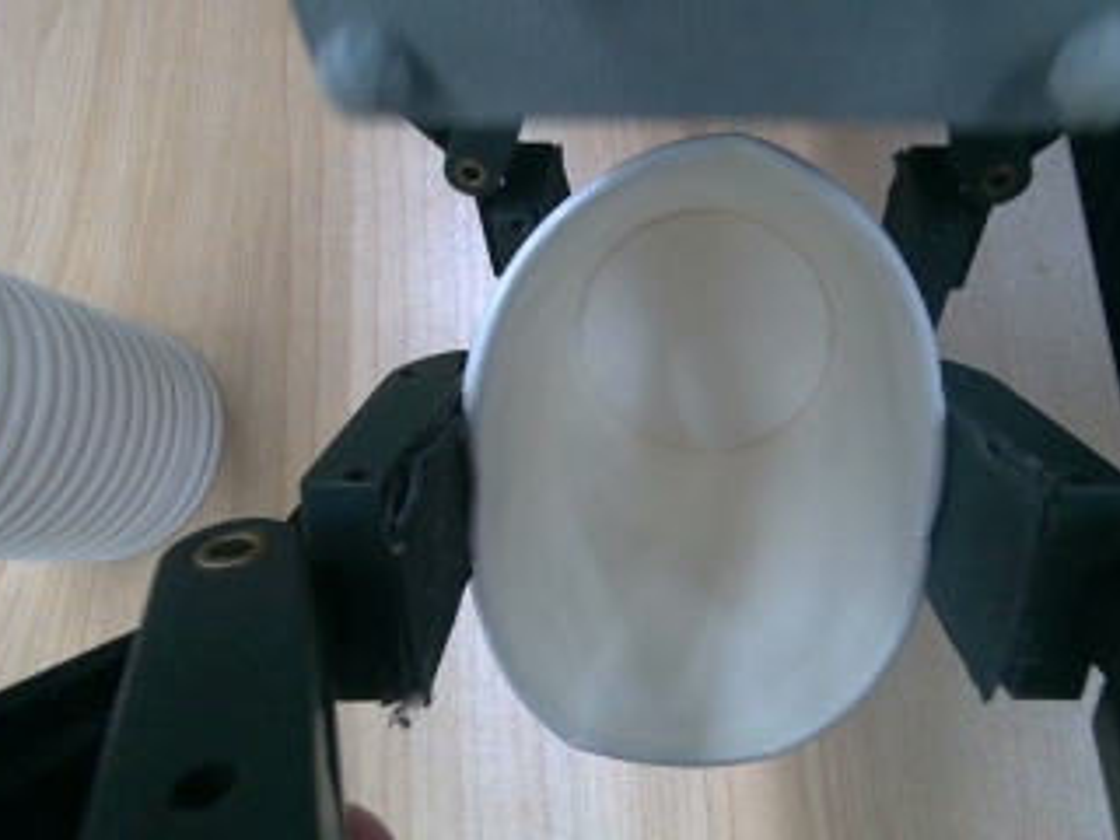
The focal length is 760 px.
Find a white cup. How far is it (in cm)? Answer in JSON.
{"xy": [57, 404], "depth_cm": 17.7}
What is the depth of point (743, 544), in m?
0.117
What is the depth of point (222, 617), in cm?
6.4
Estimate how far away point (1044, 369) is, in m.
0.196
